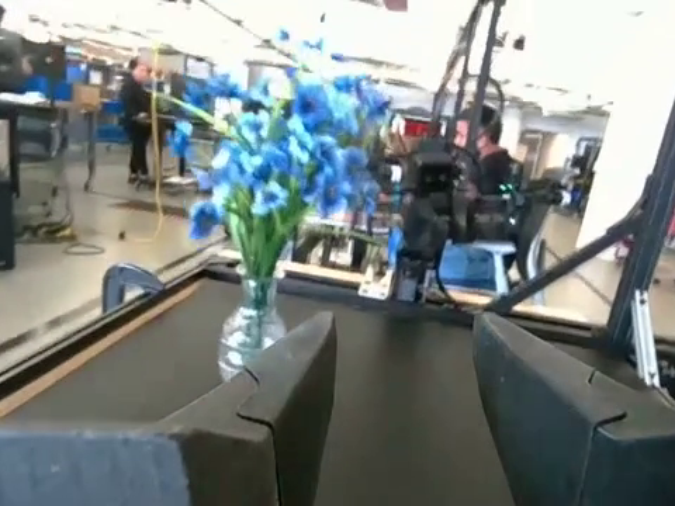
Input: What's the camera's distance to pixel (269, 252)? [centimetres] A rough figure will do.
Output: 44
Input: Guess how far pixel (33, 274) is from the lens. [centimetres] A rough figure will do.
Output: 316
Input: Tell me how far into the scene pixel (137, 390) sits, measured from the camera. [centimetres] A rough figure will do.
Output: 48
Input: Give me the range from the camera to pixel (345, 336). [centimetres] A rough figure will do.
Output: 65
Input: How far does the camera sit from pixel (605, 68)? [centimetres] A rough figure will do.
Output: 382
Input: Pixel (637, 314) or pixel (318, 353): which one is farther away from the camera?
Output: pixel (637, 314)
Input: What's the distance between pixel (137, 390) and pixel (269, 252)? [centimetres] A rough figure will do.
Output: 20
Input: From pixel (605, 68), how far is pixel (33, 274)? [centimetres] A rough figure will do.
Output: 476
